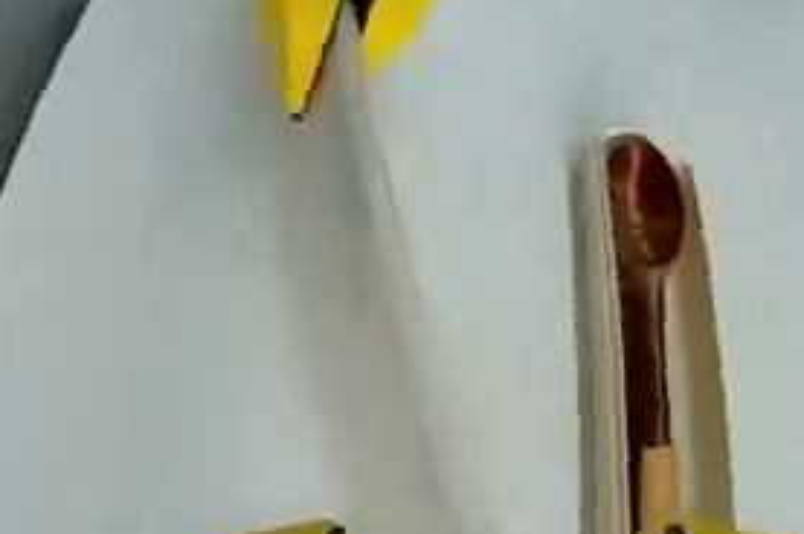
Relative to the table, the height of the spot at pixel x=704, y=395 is 1.8 cm.
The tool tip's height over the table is 7.2 cm.
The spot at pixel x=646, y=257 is 2.0 cm above the table.
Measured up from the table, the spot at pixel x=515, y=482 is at 0.0 cm.
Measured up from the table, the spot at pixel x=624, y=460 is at 1.5 cm.
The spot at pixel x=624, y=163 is 2.6 cm above the table.
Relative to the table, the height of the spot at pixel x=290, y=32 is 8.0 cm.
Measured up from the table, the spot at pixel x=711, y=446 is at 1.9 cm.
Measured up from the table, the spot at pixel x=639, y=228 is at 2.2 cm.
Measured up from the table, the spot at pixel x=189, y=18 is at 0.0 cm.
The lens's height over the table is 19.7 cm.
